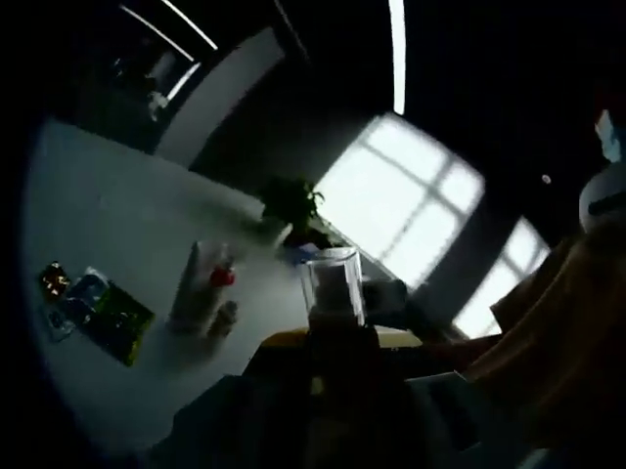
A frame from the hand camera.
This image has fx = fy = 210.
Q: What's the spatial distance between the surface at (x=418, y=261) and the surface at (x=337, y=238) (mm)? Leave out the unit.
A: 969
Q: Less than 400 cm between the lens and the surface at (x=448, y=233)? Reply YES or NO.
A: YES
